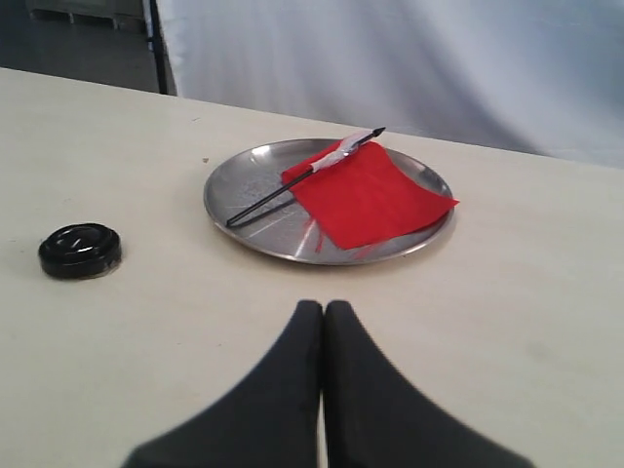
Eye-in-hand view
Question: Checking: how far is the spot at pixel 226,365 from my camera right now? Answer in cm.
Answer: The spot at pixel 226,365 sits about 33.0cm away.

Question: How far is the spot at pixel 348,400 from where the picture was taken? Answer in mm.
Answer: Depth: 73mm.

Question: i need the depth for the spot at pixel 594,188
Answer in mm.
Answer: It's 575mm away.

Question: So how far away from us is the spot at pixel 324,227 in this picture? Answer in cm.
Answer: Looks like 47.5cm.

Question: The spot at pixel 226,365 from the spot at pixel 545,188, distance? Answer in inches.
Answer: Approximately 17.0in.

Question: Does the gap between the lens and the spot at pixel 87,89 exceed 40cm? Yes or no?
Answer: yes

